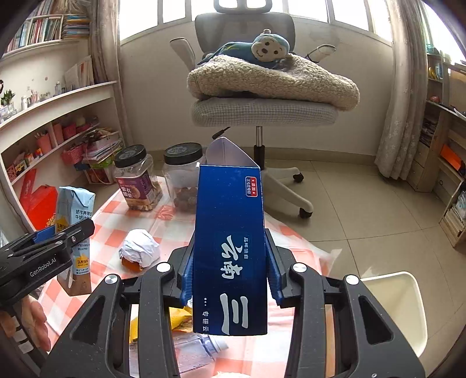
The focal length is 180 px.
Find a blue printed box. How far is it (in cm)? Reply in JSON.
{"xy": [229, 274], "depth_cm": 8.7}
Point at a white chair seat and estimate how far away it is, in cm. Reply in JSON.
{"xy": [215, 112], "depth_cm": 42.7}
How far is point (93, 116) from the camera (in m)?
1.06
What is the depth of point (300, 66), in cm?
42.5
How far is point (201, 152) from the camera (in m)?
0.41
